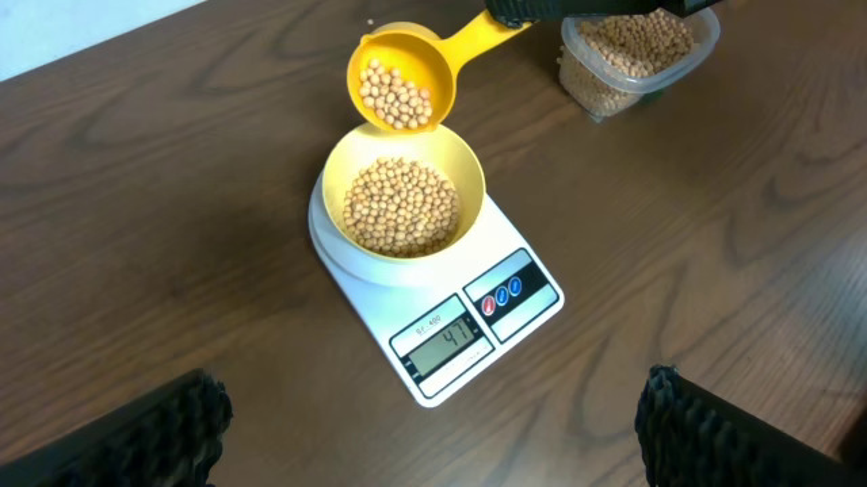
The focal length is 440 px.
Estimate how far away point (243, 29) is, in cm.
46.8
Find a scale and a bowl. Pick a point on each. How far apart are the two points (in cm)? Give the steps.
Scale: at (450, 309), depth ≈ 35.5 cm
Bowl: at (438, 148), depth ≈ 35.9 cm
Offset across the image ≈ 13.1 cm
Depth offset = 35.9 − 35.5 = 0.4 cm
Distance = √(offset across the image² + depth offset²) = √(13.1² + 0.4²) = 13.1 cm
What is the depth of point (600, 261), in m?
0.41
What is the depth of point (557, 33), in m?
0.52
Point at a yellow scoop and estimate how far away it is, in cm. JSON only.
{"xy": [404, 45], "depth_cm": 25.4}
